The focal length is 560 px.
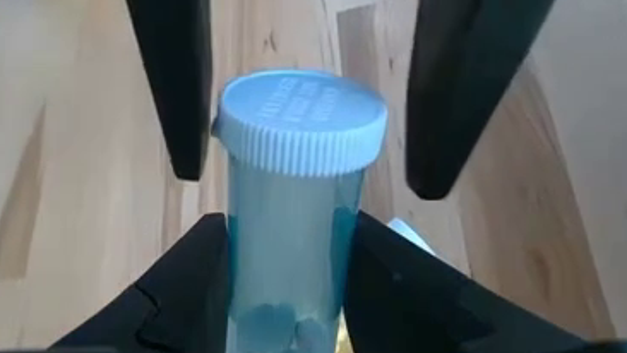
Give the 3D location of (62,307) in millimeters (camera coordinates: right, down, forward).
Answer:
(-128, 67, 273)

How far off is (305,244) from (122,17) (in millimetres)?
307

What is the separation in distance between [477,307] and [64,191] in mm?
283

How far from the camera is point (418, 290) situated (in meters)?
0.08

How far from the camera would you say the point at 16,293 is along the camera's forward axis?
0.28 meters

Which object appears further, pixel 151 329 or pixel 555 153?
pixel 555 153

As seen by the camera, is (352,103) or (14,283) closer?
(352,103)

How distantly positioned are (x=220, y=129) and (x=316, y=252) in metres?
0.03

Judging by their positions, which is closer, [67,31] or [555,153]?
[555,153]

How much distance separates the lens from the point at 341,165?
83mm

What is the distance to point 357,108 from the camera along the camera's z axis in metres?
0.09

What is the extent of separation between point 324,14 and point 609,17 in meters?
0.13

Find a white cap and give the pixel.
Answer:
(302,124)

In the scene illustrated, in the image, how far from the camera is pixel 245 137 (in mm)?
83

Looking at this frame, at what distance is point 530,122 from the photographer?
25.2cm

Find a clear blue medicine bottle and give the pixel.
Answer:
(286, 257)

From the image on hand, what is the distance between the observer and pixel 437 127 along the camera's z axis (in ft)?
0.27

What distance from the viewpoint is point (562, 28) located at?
266mm

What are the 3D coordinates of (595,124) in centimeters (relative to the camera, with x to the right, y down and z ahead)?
(11.5, -2.2, 24.5)
